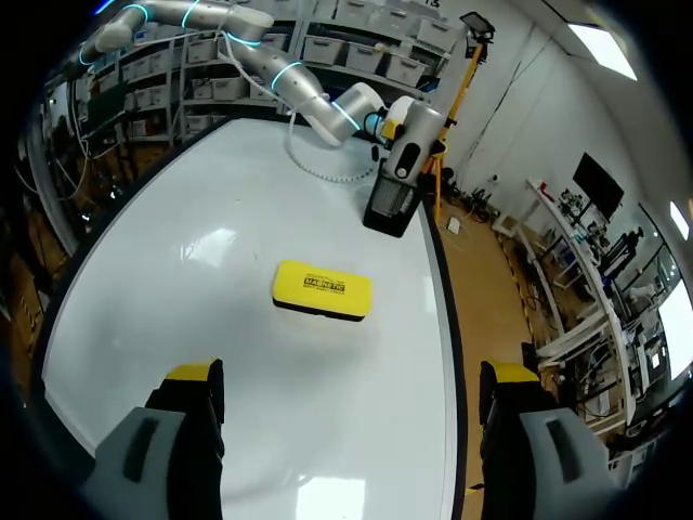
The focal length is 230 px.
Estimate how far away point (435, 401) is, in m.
0.218
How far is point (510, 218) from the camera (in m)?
2.543
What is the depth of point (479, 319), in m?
1.361
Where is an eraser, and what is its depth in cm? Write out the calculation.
Pixel: (322, 288)
Edges: (273, 280), (371, 301)
Apparent span = √((371 − 273)² + (301 − 280)²) = 100 px
Actual span ≈ 11.5 cm
Depth = focal length × actual span ÷ apparent span = 230 × 11.5 ÷ 100 = 26.4 cm
